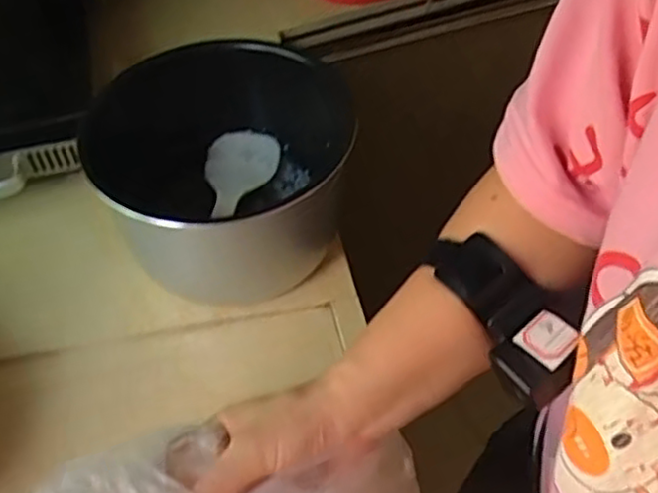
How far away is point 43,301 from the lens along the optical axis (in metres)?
0.57

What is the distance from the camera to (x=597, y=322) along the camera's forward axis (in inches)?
12.82

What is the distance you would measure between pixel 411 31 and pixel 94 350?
59.3cm

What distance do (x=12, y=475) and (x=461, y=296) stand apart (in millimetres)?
356

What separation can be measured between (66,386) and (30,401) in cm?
3.0

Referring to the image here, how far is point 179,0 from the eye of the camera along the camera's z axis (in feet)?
2.95

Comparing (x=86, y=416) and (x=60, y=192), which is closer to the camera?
(x=86, y=416)

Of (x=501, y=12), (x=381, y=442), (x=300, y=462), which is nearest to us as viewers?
(x=300, y=462)

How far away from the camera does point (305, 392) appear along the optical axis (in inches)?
14.74

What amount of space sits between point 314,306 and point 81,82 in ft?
1.71

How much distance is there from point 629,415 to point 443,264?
0.12 m

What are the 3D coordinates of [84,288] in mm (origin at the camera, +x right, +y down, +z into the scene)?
(-216, 37, 578)

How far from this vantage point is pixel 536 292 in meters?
0.38

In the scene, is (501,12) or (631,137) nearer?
(631,137)

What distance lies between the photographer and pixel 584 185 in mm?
371

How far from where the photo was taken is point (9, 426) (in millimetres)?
501

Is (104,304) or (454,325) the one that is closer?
(454,325)

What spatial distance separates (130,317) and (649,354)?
0.40m

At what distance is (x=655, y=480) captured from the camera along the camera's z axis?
31.8 cm

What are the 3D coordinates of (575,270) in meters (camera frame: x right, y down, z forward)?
(0.129, 0.013, 0.375)

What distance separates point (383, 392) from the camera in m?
0.38

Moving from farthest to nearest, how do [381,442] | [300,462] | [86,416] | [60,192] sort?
1. [60,192]
2. [86,416]
3. [381,442]
4. [300,462]

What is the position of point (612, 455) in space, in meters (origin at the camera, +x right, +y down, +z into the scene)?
(0.127, 0.094, 0.322)
